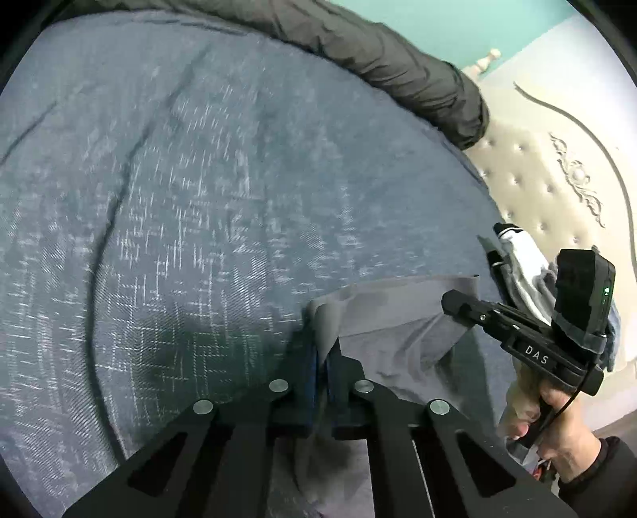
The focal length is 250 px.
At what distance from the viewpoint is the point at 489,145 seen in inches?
27.66

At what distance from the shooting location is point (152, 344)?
0.101 metres

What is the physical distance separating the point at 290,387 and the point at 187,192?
0.142 m

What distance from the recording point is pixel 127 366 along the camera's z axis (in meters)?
0.089

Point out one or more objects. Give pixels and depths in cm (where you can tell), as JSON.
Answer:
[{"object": "cream tufted headboard", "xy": [557, 179]}, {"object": "grey garment", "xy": [398, 318], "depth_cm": 16.5}, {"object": "blue patterned bed", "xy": [178, 200], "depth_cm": 14.0}]

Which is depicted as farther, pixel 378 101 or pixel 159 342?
pixel 378 101

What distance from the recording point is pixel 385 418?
6.1 centimetres

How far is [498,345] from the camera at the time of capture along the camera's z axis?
0.335 meters

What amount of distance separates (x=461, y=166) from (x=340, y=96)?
522 millimetres

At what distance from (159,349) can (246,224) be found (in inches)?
3.95

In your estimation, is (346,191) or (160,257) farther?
(346,191)

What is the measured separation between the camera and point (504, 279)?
42.4 cm

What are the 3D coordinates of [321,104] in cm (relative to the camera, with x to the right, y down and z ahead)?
(0.2, -27.5, 33.6)

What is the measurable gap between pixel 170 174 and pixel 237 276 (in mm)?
92

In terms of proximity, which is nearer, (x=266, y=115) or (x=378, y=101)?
(x=266, y=115)

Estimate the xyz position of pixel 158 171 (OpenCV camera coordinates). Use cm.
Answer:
(-11.5, -7.1, 13.6)

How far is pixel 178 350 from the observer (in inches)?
4.29

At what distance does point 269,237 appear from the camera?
0.172 meters
